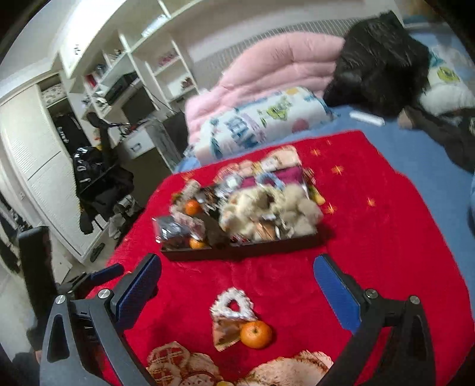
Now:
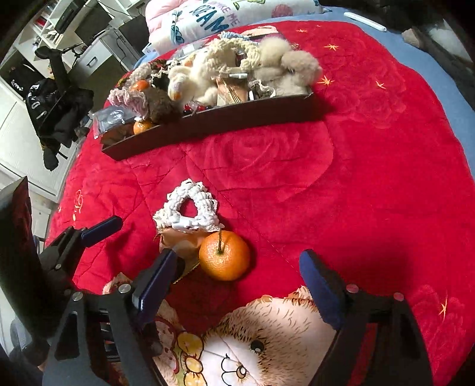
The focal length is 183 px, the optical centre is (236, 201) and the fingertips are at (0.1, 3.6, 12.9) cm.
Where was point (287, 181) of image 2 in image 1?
[299, 290]
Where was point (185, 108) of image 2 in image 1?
[233, 238]
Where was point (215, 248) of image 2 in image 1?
[252, 329]
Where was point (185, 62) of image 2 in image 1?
[231, 199]
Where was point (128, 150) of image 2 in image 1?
[182, 256]
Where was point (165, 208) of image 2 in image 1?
[217, 304]
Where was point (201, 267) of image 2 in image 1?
[240, 341]
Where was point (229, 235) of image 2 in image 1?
[261, 323]
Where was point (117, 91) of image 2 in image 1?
[182, 216]
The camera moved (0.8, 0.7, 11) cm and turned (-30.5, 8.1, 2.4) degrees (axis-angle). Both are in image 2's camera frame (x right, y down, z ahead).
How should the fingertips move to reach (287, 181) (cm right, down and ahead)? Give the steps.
Match in image 1: (299, 290)
Lens distortion: too large to triangulate
Estimated depth ≈ 15.9 cm
Right of the camera ≈ 4.6 cm
Down from the camera ≈ -1.8 cm
From the fingertips = (right, down, depth) - fingertips = (4.6, -1.8, 15.9) - (0.1, 3.6, 12.9) = (4.5, -5.4, 3.0) cm
If I closed now, would that point be between the fingertips? no
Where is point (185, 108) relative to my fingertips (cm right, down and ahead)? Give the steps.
Match in image 1: (233, 238)
Lens distortion: too large to triangulate
Estimated depth ≈ 19.2 cm
Right of the camera ≈ -6.1 cm
Down from the camera ≈ -11.1 cm
From the fingertips = (right, down, depth) - fingertips = (-6.1, -11.1, 19.2) - (0.1, 3.6, 12.9) = (-6.2, -14.7, 6.3) cm
If I closed now, would that point be between the fingertips? no
